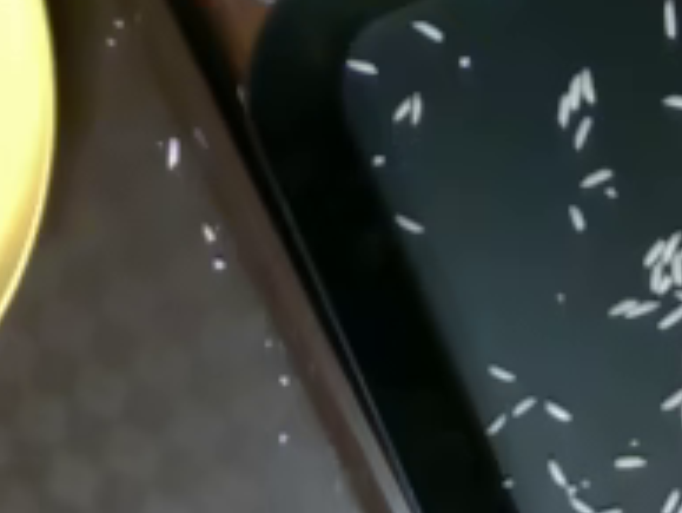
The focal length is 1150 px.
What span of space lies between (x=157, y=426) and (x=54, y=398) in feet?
0.09

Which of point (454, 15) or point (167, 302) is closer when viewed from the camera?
point (454, 15)

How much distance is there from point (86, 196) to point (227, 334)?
0.05m

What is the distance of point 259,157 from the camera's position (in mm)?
252

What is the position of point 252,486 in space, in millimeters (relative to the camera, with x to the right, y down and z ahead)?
(-21, 54, 268)

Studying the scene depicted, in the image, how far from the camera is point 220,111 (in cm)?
25.3

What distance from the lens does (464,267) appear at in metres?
0.25

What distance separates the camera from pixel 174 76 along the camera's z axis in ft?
0.83

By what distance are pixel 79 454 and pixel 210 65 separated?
0.10 metres

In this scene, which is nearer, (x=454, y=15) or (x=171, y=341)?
(x=454, y=15)

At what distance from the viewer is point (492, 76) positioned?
0.792 ft

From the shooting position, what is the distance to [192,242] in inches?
10.24

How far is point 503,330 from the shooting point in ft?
0.82

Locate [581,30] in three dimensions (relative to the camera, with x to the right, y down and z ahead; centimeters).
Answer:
(4.8, -4.6, 23.6)

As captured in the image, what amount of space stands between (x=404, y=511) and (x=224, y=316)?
0.194 ft

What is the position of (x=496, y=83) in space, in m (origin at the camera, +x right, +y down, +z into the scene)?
(0.032, -0.036, 0.242)

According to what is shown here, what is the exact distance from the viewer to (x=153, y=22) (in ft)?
0.83

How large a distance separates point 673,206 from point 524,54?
43 millimetres

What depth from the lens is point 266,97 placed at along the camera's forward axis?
0.25 m
